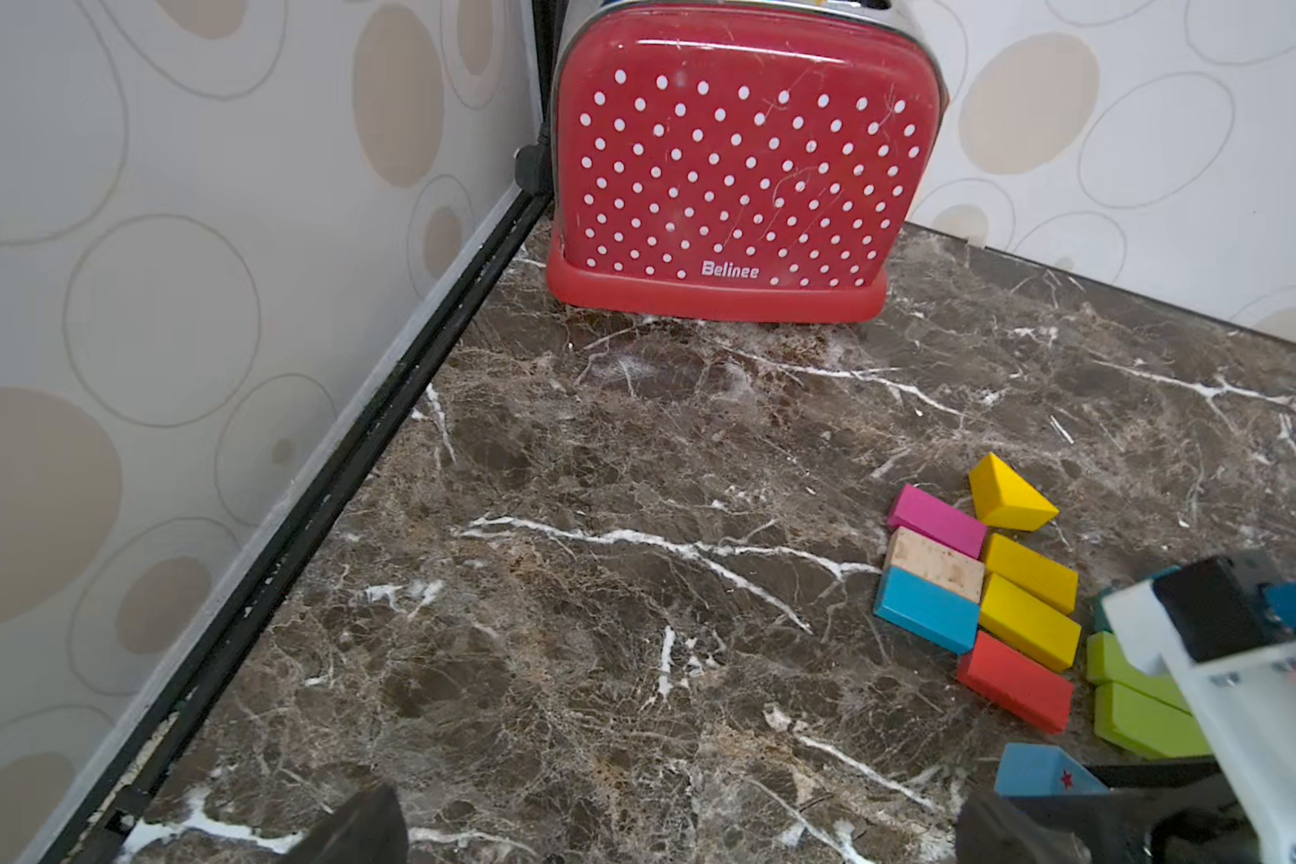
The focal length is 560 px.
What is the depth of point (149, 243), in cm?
27.6
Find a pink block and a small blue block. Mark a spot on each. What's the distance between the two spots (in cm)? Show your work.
Pink block: at (923, 511), depth ≈ 38.8 cm
Small blue block: at (917, 605), depth ≈ 35.6 cm
Gap in the image plane ≈ 5.8 cm
Depth gap = 38.8 - 35.6 = 3.2 cm
Distance = √(gap in the image plane² + depth gap²) = √(5.8² + 3.2²) = 6.6 cm
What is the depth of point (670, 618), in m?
0.350
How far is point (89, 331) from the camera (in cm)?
26.2
